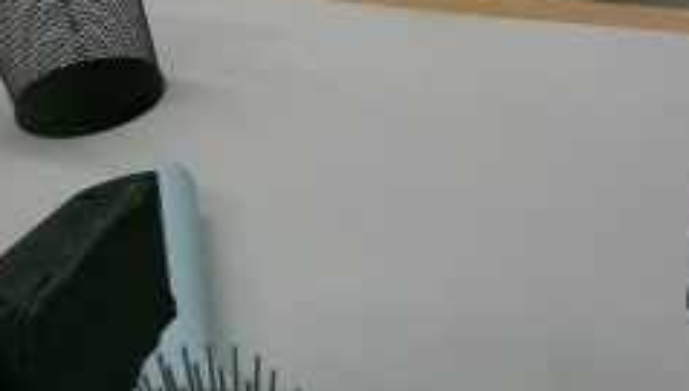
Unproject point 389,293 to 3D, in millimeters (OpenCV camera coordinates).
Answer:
(17, 35, 229)

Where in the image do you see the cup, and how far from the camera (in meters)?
[56,18], 0.299 meters

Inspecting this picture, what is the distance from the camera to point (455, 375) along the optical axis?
20.0cm

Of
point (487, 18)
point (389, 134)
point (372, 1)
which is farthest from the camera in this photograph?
point (372, 1)

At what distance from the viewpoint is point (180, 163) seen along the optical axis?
0.304 m

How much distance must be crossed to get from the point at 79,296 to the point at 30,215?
0.787 feet

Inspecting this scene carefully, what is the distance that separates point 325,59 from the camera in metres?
0.388

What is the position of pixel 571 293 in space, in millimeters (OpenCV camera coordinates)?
(81, 35, 221)

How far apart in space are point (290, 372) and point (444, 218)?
91mm

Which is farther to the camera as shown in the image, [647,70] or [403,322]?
[647,70]

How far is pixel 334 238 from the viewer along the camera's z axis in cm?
25.5

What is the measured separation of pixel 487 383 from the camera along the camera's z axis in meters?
0.196

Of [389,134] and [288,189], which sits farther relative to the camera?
[389,134]

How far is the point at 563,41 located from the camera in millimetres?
380

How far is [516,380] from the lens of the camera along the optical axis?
19.6 cm

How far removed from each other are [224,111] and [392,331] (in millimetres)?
178

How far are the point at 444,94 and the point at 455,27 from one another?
9.0 cm

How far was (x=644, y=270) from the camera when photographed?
0.226 m
